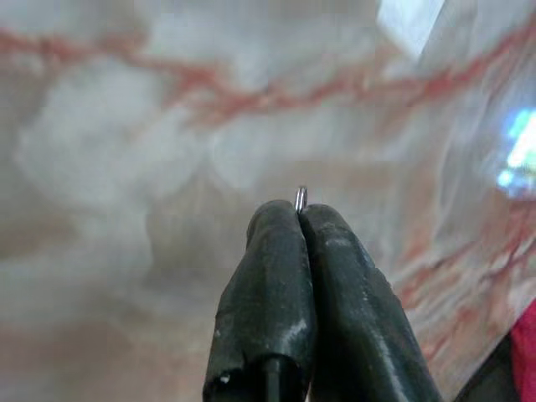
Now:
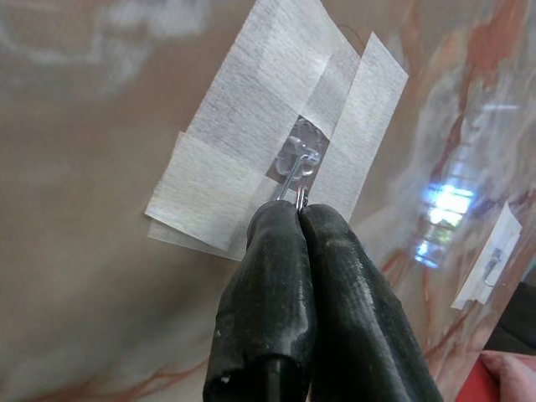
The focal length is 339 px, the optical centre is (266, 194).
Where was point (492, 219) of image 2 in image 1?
out of view
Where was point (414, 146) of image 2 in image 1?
out of view
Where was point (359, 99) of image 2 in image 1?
out of view
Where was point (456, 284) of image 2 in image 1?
out of view
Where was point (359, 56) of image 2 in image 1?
out of view
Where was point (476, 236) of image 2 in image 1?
out of view
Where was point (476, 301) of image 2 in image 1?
out of view
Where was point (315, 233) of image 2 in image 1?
on the gripper
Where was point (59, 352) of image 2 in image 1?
[179, 16]
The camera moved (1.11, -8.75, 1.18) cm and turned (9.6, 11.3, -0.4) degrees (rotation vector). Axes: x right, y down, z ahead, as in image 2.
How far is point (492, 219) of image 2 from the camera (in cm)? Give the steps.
Same point in image 1: out of view, so can't triangulate
Depth ≈ 34.0 cm
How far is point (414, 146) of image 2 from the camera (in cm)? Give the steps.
Same point in image 1: out of view, so can't triangulate
Depth ≈ 19.1 cm
